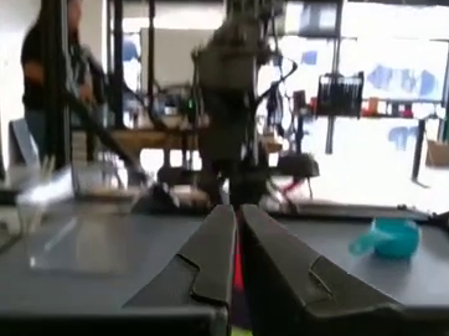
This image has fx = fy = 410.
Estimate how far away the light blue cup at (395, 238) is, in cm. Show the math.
True size ≈ 9.1 cm
Endpoints: (357, 238), (418, 238)
Size in pixels = 418 - 357 = 61 px
Distance = focal length · true size / size in pixels = 410 · 9.1 / 61 = 61.2 cm
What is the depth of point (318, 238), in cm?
67.7
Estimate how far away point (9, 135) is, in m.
2.948
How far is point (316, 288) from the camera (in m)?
0.064
